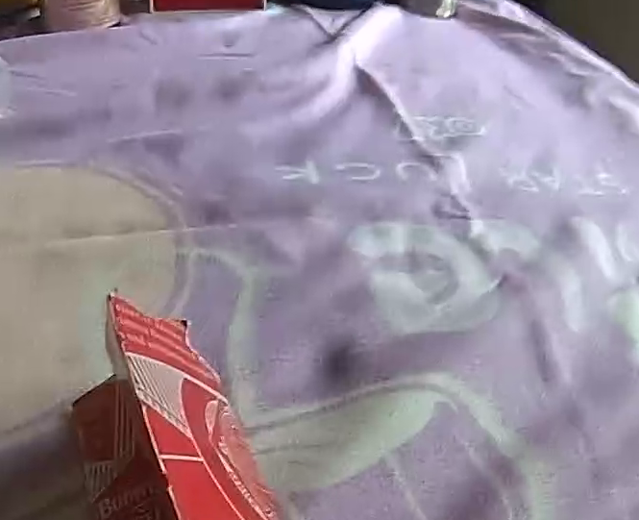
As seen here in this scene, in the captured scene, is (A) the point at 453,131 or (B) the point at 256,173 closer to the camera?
(B) the point at 256,173

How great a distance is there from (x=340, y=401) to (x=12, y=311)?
105 millimetres

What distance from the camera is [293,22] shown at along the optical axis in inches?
17.39

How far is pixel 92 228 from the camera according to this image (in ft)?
0.674

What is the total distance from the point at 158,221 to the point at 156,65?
176mm

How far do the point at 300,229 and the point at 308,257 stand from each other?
0.016m

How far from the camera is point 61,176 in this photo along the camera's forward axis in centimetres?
23.4

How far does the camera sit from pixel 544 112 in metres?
0.353

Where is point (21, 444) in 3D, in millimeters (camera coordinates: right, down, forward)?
(-75, 45, 131)

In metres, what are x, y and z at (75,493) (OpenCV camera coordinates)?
(-0.057, 0.054, 0.122)

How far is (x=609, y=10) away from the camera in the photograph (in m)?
1.326

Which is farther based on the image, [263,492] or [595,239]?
[595,239]

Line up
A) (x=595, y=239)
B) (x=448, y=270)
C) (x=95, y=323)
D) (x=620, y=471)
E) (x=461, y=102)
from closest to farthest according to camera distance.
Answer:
(x=620, y=471)
(x=95, y=323)
(x=448, y=270)
(x=595, y=239)
(x=461, y=102)

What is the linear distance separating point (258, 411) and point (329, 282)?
2.27 inches

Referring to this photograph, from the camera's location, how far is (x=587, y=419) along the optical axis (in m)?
0.161

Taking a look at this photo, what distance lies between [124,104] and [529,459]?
0.819 ft

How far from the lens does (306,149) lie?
0.265 m

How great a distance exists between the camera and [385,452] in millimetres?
143

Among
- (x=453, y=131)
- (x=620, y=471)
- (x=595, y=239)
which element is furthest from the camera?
(x=453, y=131)

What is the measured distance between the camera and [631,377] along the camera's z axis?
0.178 meters

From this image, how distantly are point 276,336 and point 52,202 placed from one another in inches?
4.47

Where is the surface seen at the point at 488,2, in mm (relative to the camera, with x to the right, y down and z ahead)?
(188, -281, 574)

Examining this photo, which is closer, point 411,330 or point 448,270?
point 411,330
